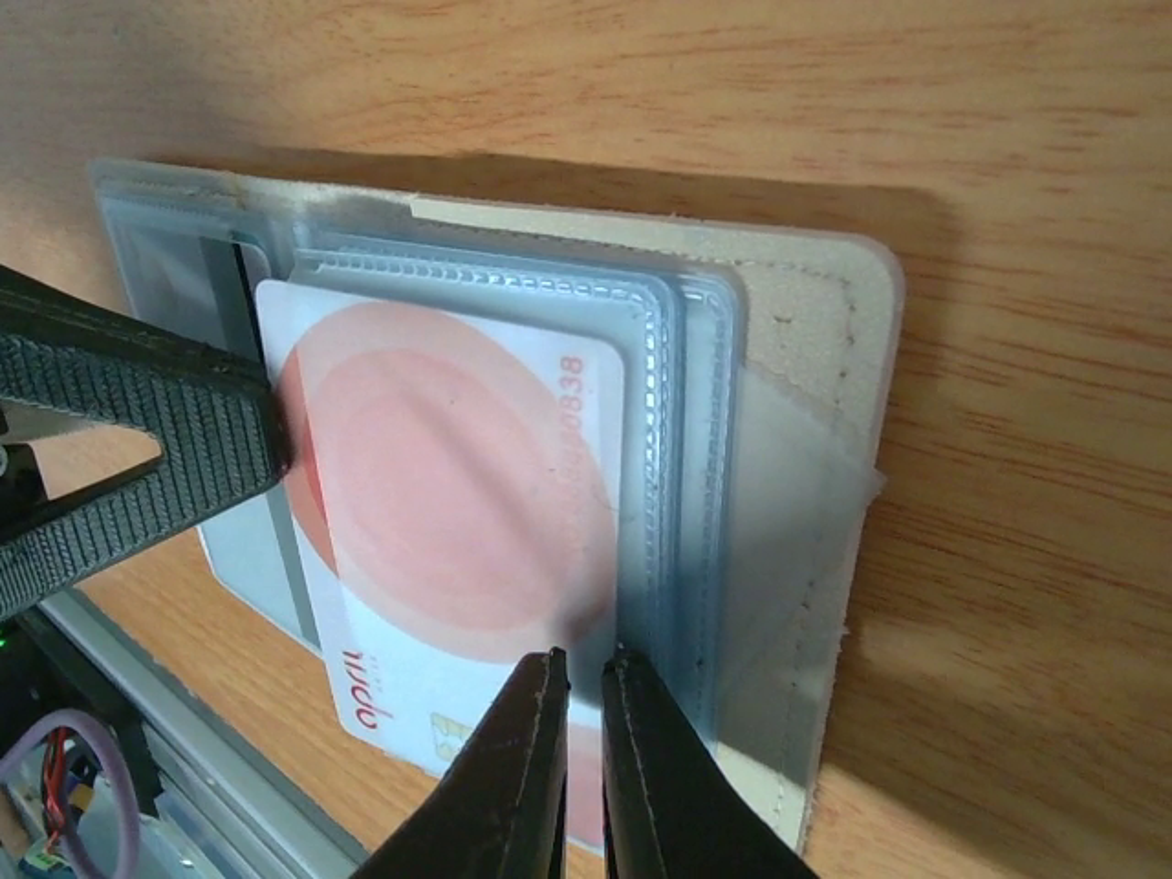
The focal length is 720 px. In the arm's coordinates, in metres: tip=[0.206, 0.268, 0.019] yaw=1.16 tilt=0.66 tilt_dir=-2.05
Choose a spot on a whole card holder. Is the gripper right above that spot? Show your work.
Whole card holder: pixel (806, 312)
Where the gripper would land: (587, 687)
Error right in the image ≈ 0.022 m
Error up in the image ≈ 0.053 m
Image right, in the arm's axes = (cos(yaw), sin(yaw)) = (cos(1.16), sin(1.16)) = (0.399, 0.917)
Image up, in the arm's axes = (-sin(yaw), cos(yaw)) = (-0.917, 0.399)
Move = error right × image right + error up × image up = 0.022 × (0.399, 0.917) + 0.053 × (-0.917, 0.399) = (-0.040, 0.041) m
Goal = tip + move = (0.206, 0.268) + (-0.040, 0.041) = (0.166, 0.309) m
Length of the move = √((-0.040)² + 0.041²) = 0.057 m
Lined up (within 0.02 m)? 0.057 ≥ 0.02, so no
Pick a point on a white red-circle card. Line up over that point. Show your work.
White red-circle card: pixel (442, 477)
Where the gripper would land: (587, 687)
Error right in the image ≈ -0.022 m
Error up in the image ≈ 0.025 m
Image right, in the arm's axes = (cos(yaw), sin(yaw)) = (cos(1.16), sin(1.16)) = (0.399, 0.917)
Image up, in the arm's axes = (-sin(yaw), cos(yaw)) = (-0.917, 0.399)
Move = error right × image right + error up × image up = -0.022 × (0.399, 0.917) + 0.025 × (-0.917, 0.399) = (-0.032, -0.010) m
Goal = tip + move = (0.206, 0.268) + (-0.032, -0.010) = (0.174, 0.258) m
Length of the move = √((-0.032)² + (-0.010)²) = 0.034 m
Lined up before the move (within 0.02 m)? 0.034 ≥ 0.02, so no
